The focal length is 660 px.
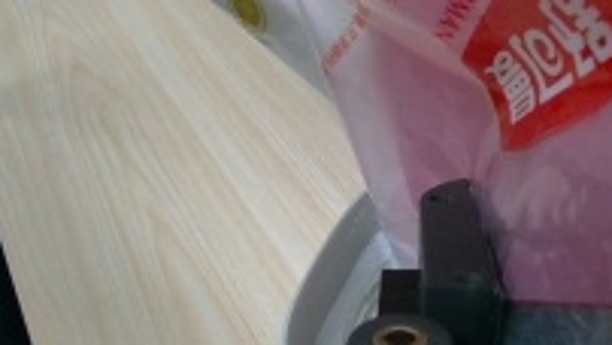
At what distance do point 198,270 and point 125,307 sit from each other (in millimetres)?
34

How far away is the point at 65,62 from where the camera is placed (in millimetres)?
447

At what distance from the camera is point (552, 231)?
0.250ft

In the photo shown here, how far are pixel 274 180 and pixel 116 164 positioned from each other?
0.299 ft

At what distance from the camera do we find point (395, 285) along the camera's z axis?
0.09m

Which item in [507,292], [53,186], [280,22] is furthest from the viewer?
[53,186]

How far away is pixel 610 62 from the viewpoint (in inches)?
2.56

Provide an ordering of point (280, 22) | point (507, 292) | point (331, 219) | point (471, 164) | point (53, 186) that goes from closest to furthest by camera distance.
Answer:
point (507, 292)
point (471, 164)
point (280, 22)
point (331, 219)
point (53, 186)

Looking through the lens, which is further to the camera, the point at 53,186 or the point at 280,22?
the point at 53,186

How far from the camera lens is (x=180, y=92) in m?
0.39

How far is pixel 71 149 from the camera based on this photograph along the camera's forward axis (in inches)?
15.11

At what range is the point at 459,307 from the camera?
79mm

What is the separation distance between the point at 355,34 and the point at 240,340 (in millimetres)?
177

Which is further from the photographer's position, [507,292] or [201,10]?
[201,10]

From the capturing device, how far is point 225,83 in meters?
0.39

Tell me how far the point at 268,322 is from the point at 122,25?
0.860 ft

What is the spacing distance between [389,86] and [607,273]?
6.7 cm

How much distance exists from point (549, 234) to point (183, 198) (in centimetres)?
27.3

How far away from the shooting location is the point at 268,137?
1.146 ft

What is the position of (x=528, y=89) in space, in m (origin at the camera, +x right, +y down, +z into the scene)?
(0.028, -0.011, 0.081)

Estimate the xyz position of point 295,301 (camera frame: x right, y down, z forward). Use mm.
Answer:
(-2, 29, 150)

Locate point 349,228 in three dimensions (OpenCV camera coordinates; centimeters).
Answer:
(1.2, 1.4, 16.6)

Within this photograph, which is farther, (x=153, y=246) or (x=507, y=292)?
(x=153, y=246)
